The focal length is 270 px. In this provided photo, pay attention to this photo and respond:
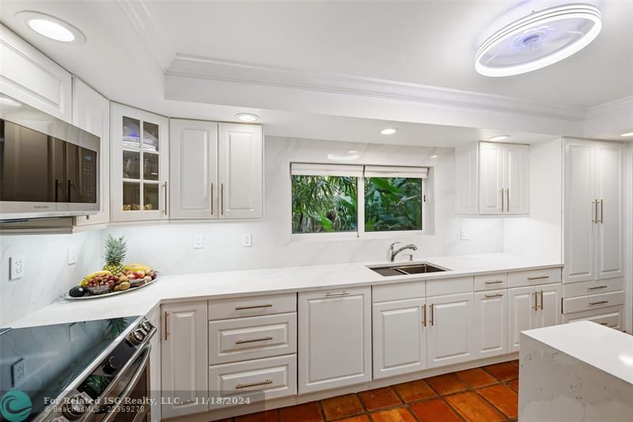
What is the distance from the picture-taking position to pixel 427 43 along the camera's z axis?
4.91 ft

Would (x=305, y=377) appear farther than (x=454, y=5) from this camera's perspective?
Yes

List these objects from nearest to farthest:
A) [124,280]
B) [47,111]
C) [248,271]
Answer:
[47,111] → [124,280] → [248,271]

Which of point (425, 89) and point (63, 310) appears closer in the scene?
point (63, 310)

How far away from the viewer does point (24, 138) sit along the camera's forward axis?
2.91 feet

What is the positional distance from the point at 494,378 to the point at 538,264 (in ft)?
3.64

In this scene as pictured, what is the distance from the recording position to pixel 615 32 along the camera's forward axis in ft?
4.68

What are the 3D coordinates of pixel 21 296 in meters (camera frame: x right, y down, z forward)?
(-1.51, 0.44, 1.39)

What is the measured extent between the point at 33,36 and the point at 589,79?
321cm

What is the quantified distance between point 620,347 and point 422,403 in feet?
4.29

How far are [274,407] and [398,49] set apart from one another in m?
2.48

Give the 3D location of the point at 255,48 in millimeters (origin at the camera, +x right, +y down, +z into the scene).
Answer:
(-352, -931, 1555)

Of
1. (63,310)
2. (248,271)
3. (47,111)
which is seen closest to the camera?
(47,111)

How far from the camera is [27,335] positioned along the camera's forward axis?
1.19m

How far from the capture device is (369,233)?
114 inches

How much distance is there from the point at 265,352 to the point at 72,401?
1.18m

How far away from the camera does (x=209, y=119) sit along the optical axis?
2.01m

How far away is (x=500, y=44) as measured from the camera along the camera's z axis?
52.4 inches

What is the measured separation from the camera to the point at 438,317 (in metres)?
2.25

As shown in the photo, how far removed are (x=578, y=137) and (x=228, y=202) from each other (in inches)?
130

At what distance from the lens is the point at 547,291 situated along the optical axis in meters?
2.56

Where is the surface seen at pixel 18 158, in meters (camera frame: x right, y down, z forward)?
(-0.95, -0.17, 0.86)

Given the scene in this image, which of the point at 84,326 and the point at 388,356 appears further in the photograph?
the point at 388,356
